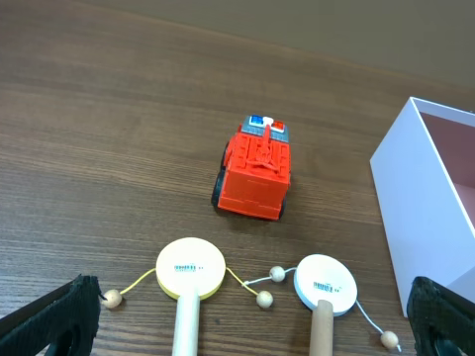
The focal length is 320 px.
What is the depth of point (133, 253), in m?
0.241
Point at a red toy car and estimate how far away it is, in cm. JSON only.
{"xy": [253, 176], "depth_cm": 23.3}
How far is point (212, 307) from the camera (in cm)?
22.7
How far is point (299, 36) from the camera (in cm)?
56.0
